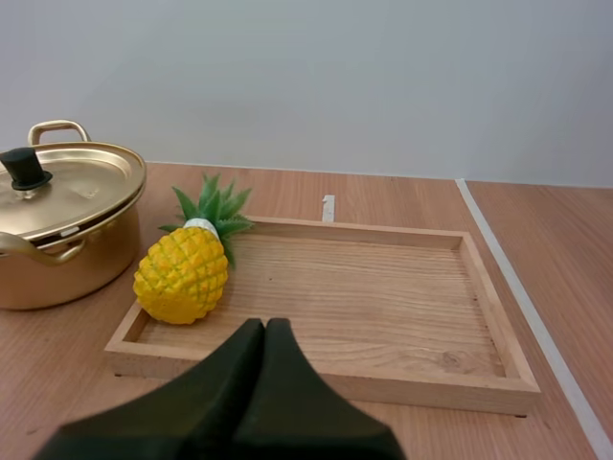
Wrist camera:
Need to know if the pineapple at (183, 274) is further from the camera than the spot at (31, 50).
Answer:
no
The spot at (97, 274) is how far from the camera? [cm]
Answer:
Estimated at 28.7 cm.
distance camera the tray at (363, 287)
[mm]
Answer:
That's 300 mm.
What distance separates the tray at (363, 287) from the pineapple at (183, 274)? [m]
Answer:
Estimated: 0.141 m.
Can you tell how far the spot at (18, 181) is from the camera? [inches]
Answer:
It's 10.9 in away.
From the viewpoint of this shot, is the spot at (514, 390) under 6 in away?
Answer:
no
